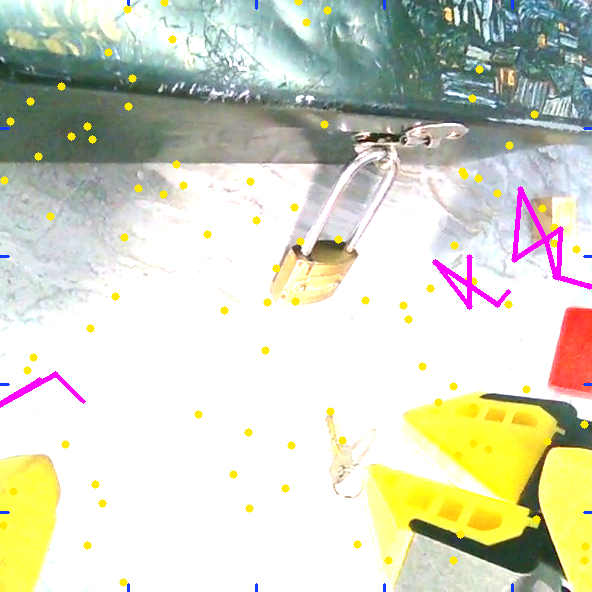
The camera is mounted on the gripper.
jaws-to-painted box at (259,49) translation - left by 0.8 centimeters, up by 7.5 centimeters, forward by 3.9 centimeters
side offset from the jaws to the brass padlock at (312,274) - right by 0.6 centimeters
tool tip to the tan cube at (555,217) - 28.6 centimeters
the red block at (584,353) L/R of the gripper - right
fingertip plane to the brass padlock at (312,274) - 10.4 centimeters
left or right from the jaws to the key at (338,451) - right
